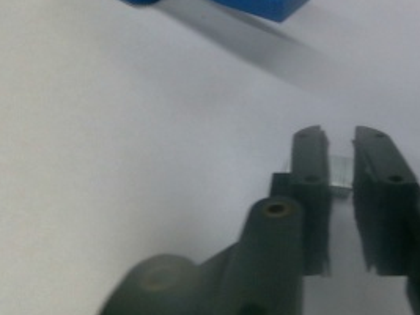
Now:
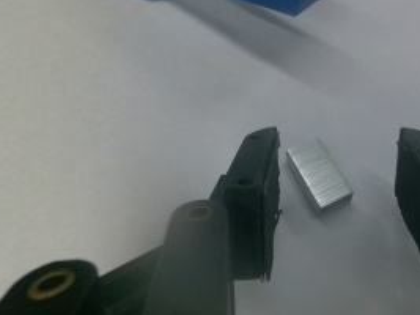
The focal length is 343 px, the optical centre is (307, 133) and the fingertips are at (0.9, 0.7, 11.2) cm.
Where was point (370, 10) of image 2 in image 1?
[348, 13]
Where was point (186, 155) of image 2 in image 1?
[186, 157]
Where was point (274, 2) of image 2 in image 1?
[260, 10]
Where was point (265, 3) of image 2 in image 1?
[251, 11]
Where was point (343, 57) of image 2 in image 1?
[325, 59]
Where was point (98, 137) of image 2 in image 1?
[98, 142]
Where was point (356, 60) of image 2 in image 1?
[337, 62]
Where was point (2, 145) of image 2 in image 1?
[4, 153]
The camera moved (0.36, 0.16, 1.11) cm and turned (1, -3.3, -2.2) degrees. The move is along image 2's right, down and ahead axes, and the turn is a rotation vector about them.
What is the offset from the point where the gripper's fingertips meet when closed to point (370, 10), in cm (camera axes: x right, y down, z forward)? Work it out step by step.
Same point in image 1: (348, 13)
Lens distortion: small
Corrected for the turn = (348, 13) rotated by (-1, 3.3, 2.2) degrees = (372, 21)
Shift in y = 21 - 10 = 11 px
Pixels from centre = 21 - 133 = -112 px
Depth = (focal length · move down - pixels from centre · move ahead) / shift = (343 · 0.16 - (-112) · 1.11) / 11 = (54.88 - (-124.32)) / 11 = 179.2 / 11 = 16.3 cm
Right of the camera = (x - centre x) · depth / focal length = (370 - 307) · 16.3 / 343 = 3.0 cm
Down from the camera = (y - centre y) · depth / focal length = (10 - 133) · 16.3 / 343 = -5.8 cm
From the fingertips = (right, down, depth) - fingertips = (3.0, -5.8, 16.3) - (0.9, 0.7, 11.2) = (2.1, -6.5, 5.1) cm
Between the fingers? no
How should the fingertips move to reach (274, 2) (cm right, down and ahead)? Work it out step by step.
Same point in image 1: (260, 10)
Lens distortion: small
Corrected for the turn = (260, 10) rotated by (-1, 3.3, 2.2) degrees = (285, 16)
Shift in y = 16 - 2 = 14 px
Pixels from centre = 16 - 133 = -117 px
Depth = (focal length · move down - pixels from centre · move ahead) / shift = (343 · 0.16 - (-117) · 1.11) / 14 = (54.88 - (-129.87)) / 14 = 184.75 / 14 = 13.2 cm
Right of the camera = (x - centre x) · depth / focal length = (274 - 307) · 13.2 / 343 = -1.3 cm
Down from the camera = (y - centre y) · depth / focal length = (2 - 133) · 13.2 / 343 = -5.0 cm
From the fingertips = (right, down, depth) - fingertips = (-1.3, -5.0, 13.2) - (0.9, 0.7, 11.2) = (-2.2, -5.7, 2.0) cm
Between the fingers? no
